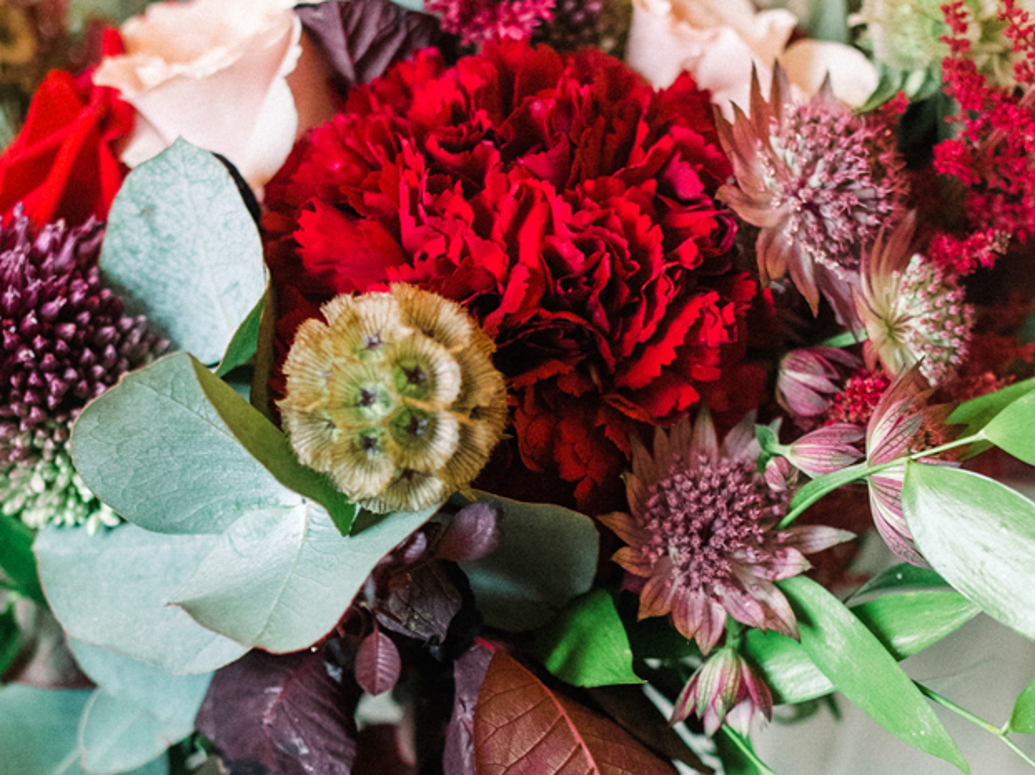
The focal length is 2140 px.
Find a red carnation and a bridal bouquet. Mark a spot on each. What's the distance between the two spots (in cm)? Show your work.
Red carnation: at (539, 240), depth ≈ 34.2 cm
Bridal bouquet: at (519, 426), depth ≈ 35.8 cm
Difference in the image plane ≈ 2.8 cm
Depth difference = 35.8 - 34.2 = 1.6 cm
Total distance = sqrt(difference in the image plane^2 + depth difference^2) = sqrt(2.8^2 + 1.6^2) = 3.2 cm
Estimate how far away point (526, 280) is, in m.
0.340
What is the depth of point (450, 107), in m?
0.360
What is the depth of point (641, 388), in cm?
35.7
